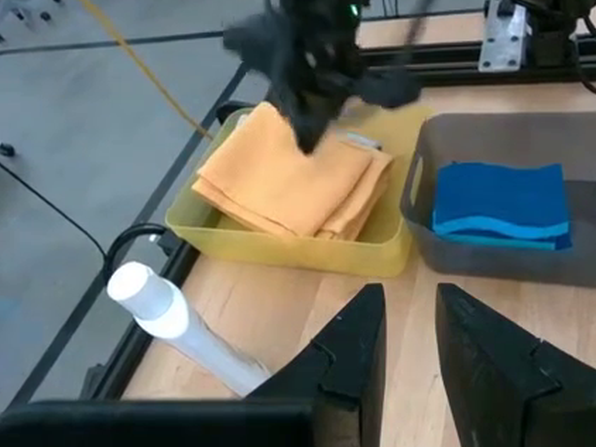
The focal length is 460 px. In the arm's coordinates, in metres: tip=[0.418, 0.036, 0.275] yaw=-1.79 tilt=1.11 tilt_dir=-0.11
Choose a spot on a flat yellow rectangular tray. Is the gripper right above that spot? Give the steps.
Flat yellow rectangular tray: pixel (380, 248)
Going straight down, the gripper lands: below the picture
Error right in the picture ≈ -0.041 m
Error up in the picture ≈ 0.189 m
Picture right, in the arm's axes = (cos(yaw), sin(yaw)) = (cos(-1.79), sin(-1.79)) = (-0.217, -0.976)
Picture up, in the arm's axes = (-sin(yaw), cos(yaw)) = (0.976, -0.217)
Move = error right × picture right + error up × picture up = -0.041 × (-0.217, -0.976) + 0.189 × (0.976, -0.217) = (0.193, -0.001) m
Target = tip + move = (0.418, 0.036) + (0.193, -0.001) = (0.611, 0.035) m
Distance to move = √(0.193² + (-0.001)²) = 0.193 m
Lined up (within 0.02 m)? 0.193 ≥ 0.02, so no
